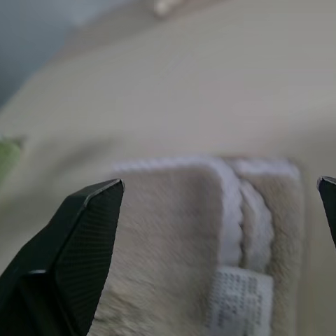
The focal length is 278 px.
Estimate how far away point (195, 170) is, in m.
0.207
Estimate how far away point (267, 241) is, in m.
0.150
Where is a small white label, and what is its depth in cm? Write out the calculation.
Pixel: (238, 300)
Endpoints: (210, 300), (272, 305)
Size in the image = √((272 - 210)² + (305 - 300)²) = 62 px
Actual size ≈ 3.3 cm
Distance from the camera = focal length · actual size / size in the image = 278 · 3.3 / 62 = 14.8 cm
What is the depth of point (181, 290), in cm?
15.8
